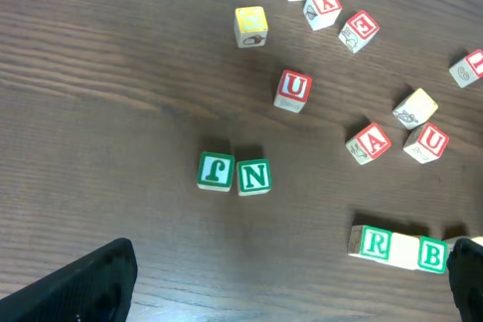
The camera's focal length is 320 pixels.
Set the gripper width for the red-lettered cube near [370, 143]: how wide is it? 41mm
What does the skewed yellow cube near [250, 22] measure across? 34mm
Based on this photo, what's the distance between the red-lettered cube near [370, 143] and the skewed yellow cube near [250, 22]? 177mm
